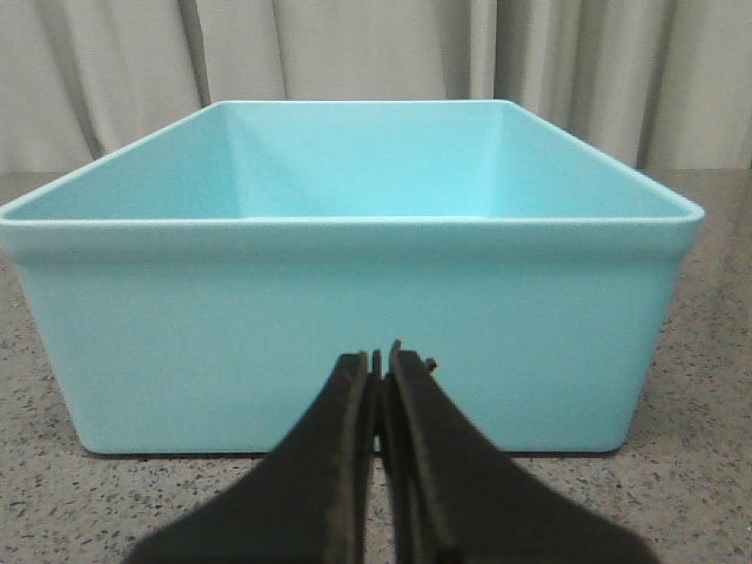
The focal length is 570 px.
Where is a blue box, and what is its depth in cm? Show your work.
Position in the image: (353, 329)
Edges: (20, 278), (676, 276)
Span in pixels = sqrt((676 - 20)**2 + (278 - 276)**2) = 656 px
Real span ~ 22.0 cm
Distance = focal length * real span / span in pixels = 570 * 22.0 / 656 = 19.1 cm
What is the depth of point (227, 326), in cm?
20.4
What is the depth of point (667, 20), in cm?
65.4
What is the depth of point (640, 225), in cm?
18.3
